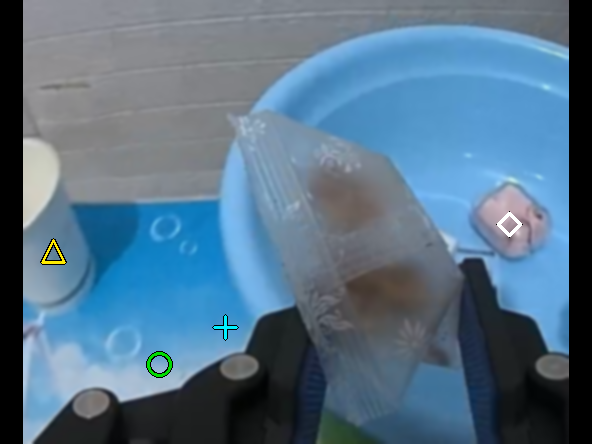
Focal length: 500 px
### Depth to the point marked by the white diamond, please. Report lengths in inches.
roughly 10.7 inches

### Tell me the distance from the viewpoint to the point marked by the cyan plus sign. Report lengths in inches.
roughly 10.7 inches

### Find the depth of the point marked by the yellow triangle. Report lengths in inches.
roughly 9.5 inches

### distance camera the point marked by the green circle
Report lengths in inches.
roughly 10.2 inches

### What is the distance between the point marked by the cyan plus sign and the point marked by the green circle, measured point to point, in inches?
roughly 1.7 inches

